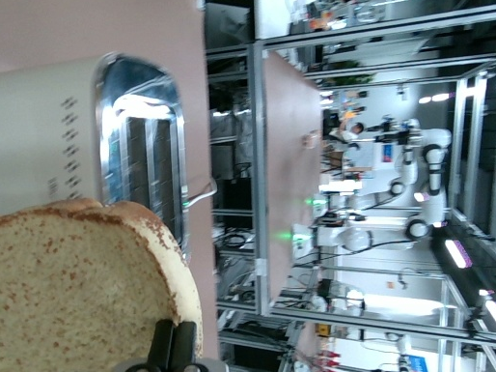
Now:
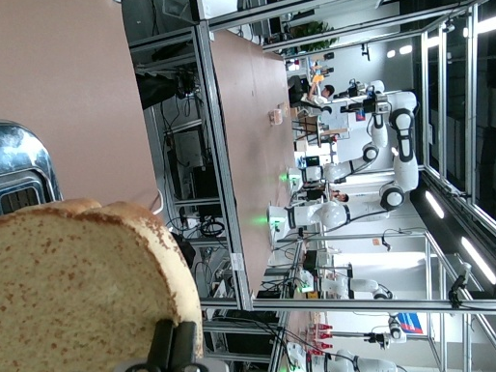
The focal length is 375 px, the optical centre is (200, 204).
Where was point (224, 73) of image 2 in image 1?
[271, 91]
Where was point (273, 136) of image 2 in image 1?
[304, 159]
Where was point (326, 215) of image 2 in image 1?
[349, 238]
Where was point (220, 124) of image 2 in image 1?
[262, 136]
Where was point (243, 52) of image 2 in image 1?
[287, 75]
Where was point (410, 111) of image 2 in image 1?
[443, 147]
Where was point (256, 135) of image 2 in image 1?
[290, 154]
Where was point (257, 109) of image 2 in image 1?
[293, 130]
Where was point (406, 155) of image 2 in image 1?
[434, 189]
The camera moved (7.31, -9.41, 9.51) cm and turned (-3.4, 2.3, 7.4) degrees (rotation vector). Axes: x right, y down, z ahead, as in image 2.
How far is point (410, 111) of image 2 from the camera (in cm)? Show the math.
Match in image 1: (443, 147)
Lens distortion: small
Without the rotation = (443, 147) rotated by (3.4, -2.3, -7.4) degrees = (415, 96)
Disparity in y = 96 − 111 = -15 px
Pixels from centre = 96 − 204 = -108 px
Depth = (focal length × move down − pixels from centre × move ahead) / disparity = (375 × (-9.41) − (-108) × 9.51) / (-15) = (-3528.75 − (-1027.08)) / (-15) = -2501.67 / (-15) = 166.8 cm
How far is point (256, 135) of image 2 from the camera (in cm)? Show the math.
Match in image 1: (290, 154)
Lens distortion: small
Without the rotation = (290, 154) rotated by (3.4, -2.3, -7.4) degrees = (267, 121)
Disparity in y = 121 − 135 = -14 px
Pixels from centre = 121 − 204 = -83 px
Depth = (focal length × move down − pixels from centre × move ahead) / disparity = (375 × (-9.41) − (-83) × 9.51) / (-14) = (-3528.75 − (-789.33)) / (-14) = -2739.42 / (-14) = 195.7 cm
